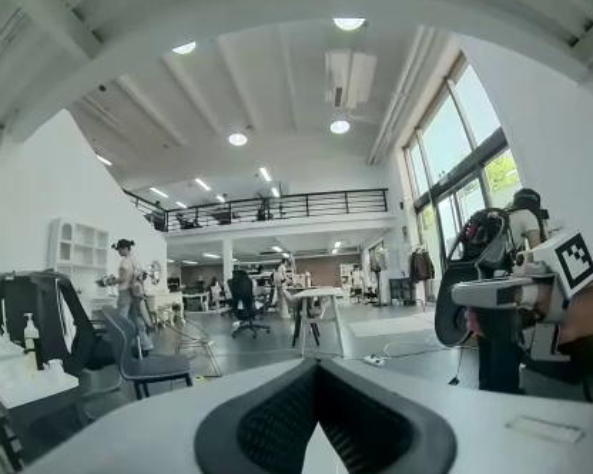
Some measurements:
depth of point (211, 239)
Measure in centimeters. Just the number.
663.7
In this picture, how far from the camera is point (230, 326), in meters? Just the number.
4.312
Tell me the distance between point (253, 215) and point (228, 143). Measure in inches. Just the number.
108.5
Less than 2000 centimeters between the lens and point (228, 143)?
Yes.
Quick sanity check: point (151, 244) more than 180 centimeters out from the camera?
Yes.
